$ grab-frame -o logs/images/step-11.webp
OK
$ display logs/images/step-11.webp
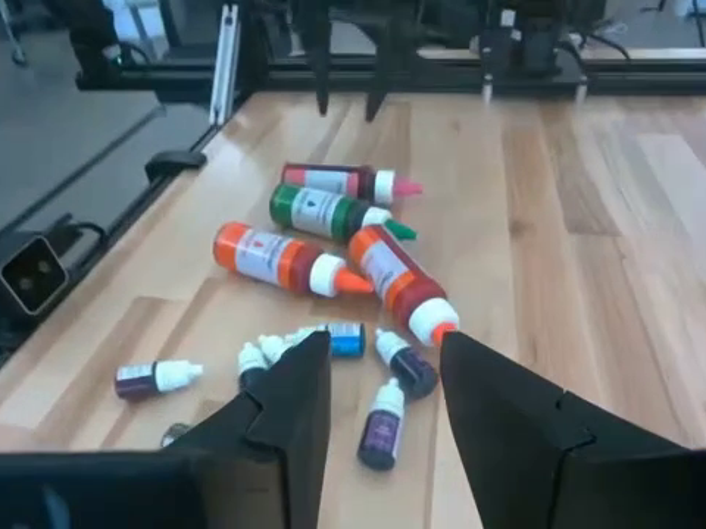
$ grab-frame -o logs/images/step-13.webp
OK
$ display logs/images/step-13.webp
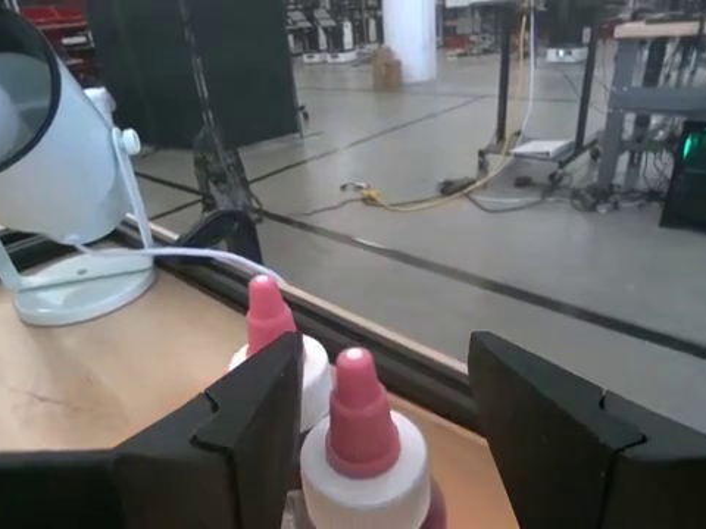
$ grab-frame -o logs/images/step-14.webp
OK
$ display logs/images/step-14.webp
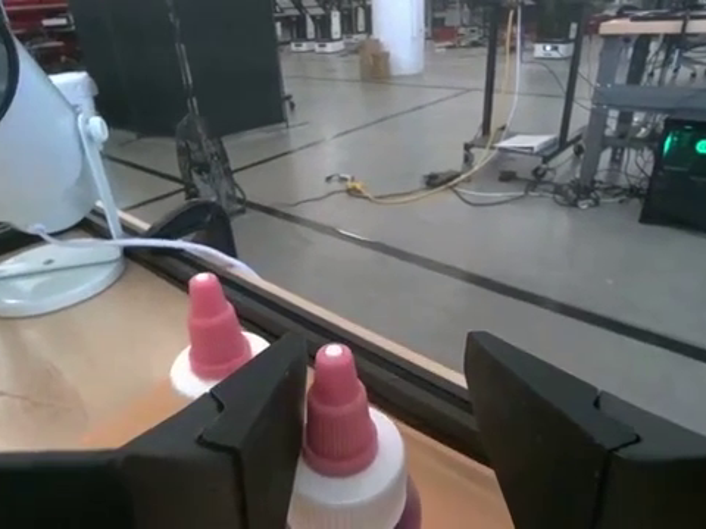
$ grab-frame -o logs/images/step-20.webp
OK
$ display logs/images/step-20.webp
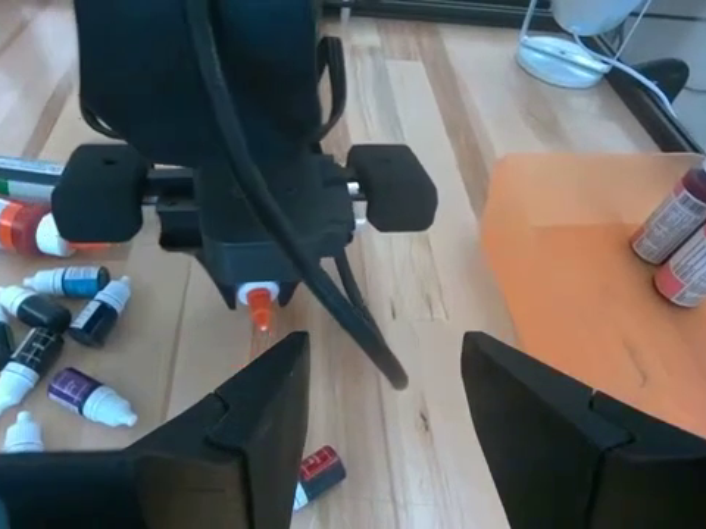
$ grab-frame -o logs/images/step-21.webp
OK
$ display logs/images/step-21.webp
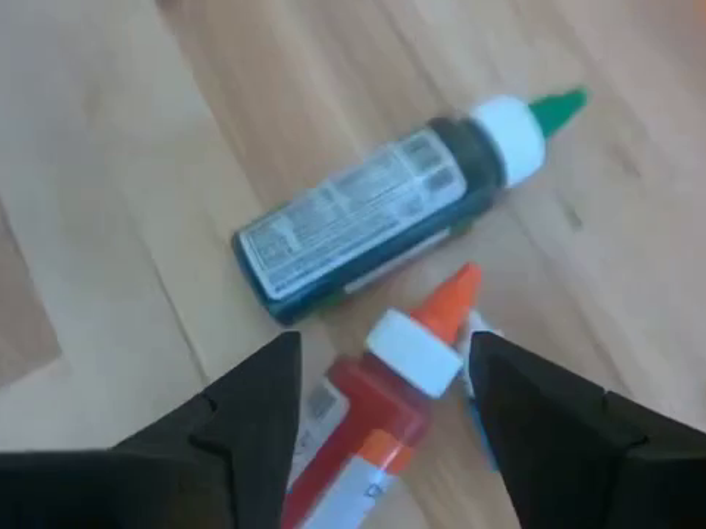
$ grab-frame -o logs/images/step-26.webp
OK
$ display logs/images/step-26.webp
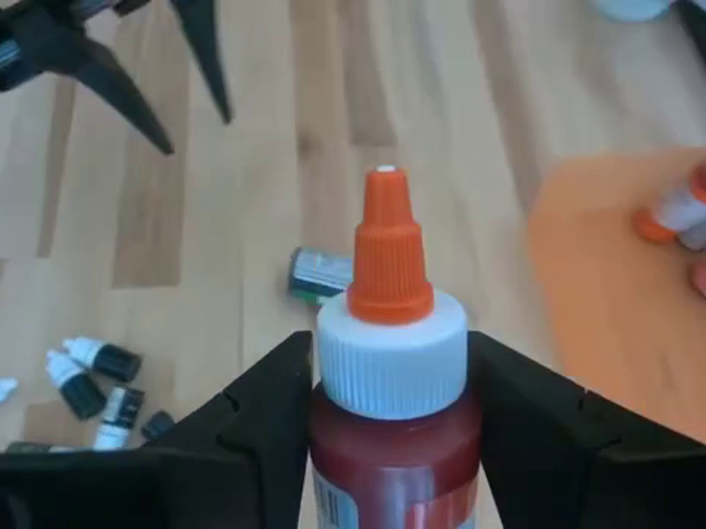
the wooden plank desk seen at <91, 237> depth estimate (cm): 33.6
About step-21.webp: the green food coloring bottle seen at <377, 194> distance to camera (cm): 13.6
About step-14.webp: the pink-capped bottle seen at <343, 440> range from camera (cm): 9.3
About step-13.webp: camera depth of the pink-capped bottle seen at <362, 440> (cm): 9.0
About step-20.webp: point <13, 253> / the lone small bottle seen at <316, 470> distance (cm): 24.9
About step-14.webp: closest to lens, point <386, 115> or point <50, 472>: point <50, 472>
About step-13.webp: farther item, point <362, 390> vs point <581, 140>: point <581, 140>
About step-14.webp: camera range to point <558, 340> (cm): 154.9
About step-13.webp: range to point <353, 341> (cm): 26.3
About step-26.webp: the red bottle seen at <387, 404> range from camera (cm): 8.0
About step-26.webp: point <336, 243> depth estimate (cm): 35.6
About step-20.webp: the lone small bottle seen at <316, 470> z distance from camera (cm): 23.6
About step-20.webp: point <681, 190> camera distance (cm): 34.5
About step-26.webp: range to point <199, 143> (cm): 37.6
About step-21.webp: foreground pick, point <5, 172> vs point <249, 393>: point <249, 393>
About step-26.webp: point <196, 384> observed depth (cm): 30.5
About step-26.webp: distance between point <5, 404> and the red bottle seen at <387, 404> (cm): 30.9
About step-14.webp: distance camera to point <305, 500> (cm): 9.4
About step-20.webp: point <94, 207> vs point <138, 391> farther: point <138, 391>
